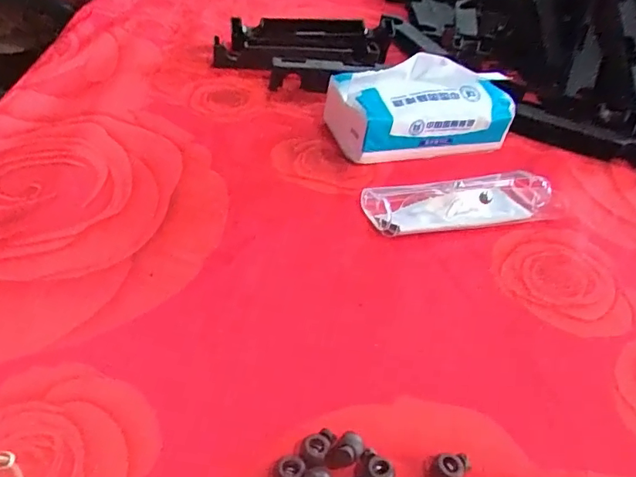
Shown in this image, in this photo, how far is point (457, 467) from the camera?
0.244m

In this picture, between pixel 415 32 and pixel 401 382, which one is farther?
pixel 415 32

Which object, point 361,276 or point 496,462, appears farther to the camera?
point 361,276

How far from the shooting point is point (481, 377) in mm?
292

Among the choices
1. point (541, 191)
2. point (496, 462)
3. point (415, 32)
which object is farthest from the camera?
point (415, 32)

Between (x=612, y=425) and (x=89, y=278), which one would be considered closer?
(x=612, y=425)

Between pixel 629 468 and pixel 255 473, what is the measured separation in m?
0.188

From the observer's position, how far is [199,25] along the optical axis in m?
0.688

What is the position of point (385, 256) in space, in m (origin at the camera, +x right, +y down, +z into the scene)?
(0.049, 0.013, 0.369)

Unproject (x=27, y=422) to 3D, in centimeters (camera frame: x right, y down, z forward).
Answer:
(-14.2, 9.0, 25.0)

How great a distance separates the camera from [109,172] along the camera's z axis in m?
0.412

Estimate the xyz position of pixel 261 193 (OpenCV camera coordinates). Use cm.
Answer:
(-4.6, -3.7, 41.6)

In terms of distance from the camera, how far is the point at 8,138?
42.3cm

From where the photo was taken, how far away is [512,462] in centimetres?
25.7

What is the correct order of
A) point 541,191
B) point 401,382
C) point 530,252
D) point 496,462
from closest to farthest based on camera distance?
point 496,462 < point 401,382 < point 530,252 < point 541,191

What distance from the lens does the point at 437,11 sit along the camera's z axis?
0.783m

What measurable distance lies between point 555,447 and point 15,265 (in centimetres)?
33.1

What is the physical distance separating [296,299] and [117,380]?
0.118 m

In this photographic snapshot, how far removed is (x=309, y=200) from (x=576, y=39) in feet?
1.326

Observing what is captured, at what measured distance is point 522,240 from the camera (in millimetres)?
391

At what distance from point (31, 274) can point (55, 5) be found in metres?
0.584

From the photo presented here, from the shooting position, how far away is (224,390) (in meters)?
0.281

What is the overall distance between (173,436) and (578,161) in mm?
436
